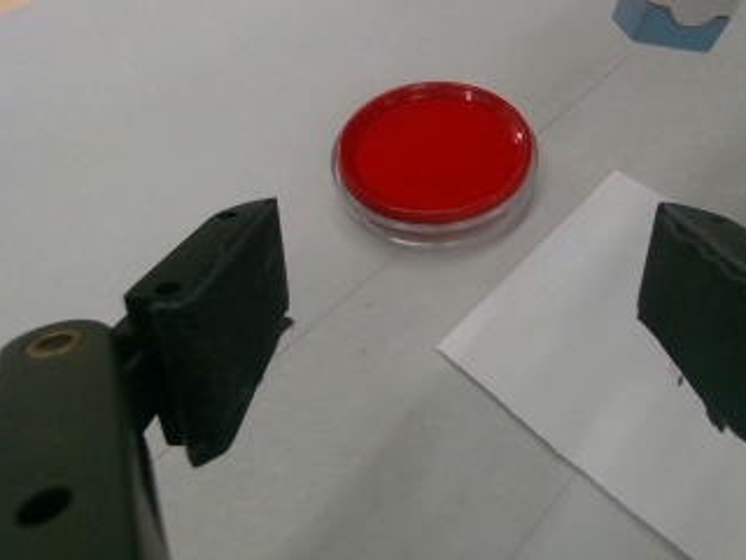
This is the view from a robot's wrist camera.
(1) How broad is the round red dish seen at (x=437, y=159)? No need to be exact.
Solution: about 3in
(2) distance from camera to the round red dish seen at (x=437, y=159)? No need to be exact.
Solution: about 8in
